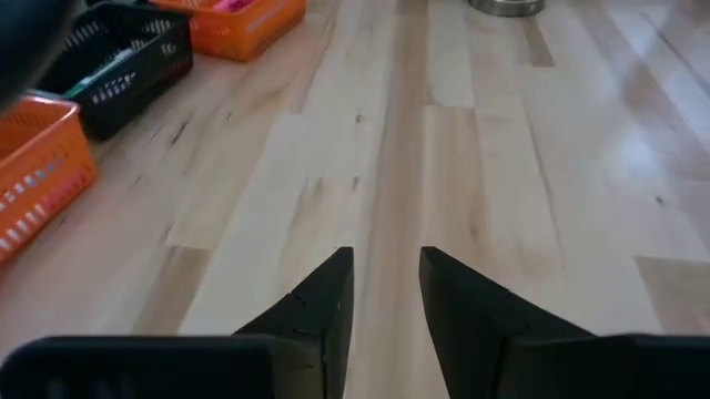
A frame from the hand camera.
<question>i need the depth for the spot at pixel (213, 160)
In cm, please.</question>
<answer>The spot at pixel (213, 160) sits about 29 cm away.</answer>
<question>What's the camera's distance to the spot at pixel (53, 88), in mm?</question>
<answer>Around 336 mm.</answer>
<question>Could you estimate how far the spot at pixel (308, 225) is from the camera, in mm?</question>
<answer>I'd say 244 mm.</answer>
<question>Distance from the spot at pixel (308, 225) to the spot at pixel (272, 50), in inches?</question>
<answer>Looks like 10 in.</answer>
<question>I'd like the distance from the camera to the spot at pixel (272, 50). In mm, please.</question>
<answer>404 mm, roughly.</answer>
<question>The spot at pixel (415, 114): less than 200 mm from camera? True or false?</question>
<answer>false</answer>
